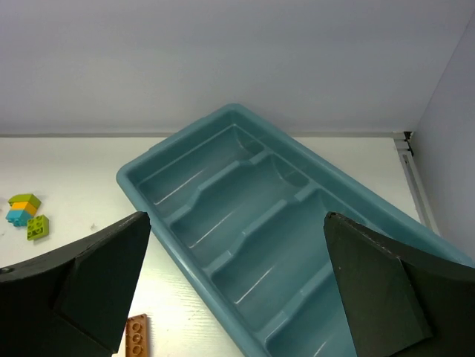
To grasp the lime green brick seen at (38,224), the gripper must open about 39 mm.
